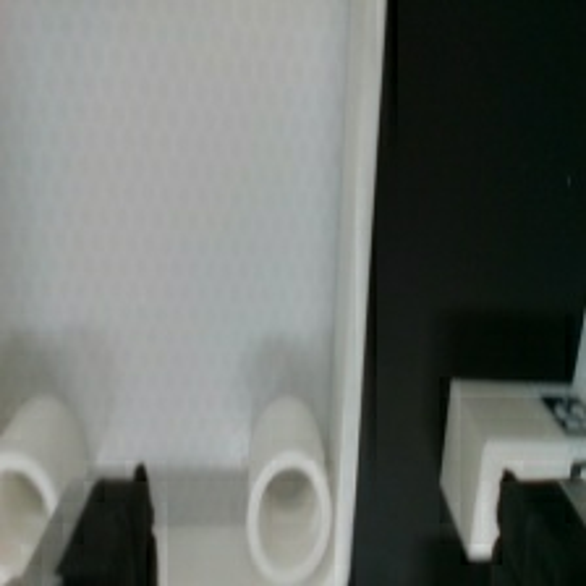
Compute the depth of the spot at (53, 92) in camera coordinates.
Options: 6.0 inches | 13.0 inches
6.0 inches
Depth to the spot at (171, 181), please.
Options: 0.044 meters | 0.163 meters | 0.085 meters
0.163 meters
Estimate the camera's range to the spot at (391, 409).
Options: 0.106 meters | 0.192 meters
0.192 meters
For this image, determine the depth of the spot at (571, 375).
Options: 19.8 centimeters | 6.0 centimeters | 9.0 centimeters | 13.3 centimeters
19.8 centimeters
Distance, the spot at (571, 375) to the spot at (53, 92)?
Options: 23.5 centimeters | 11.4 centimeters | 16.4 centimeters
23.5 centimeters
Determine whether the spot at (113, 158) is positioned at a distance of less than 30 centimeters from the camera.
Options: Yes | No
Yes
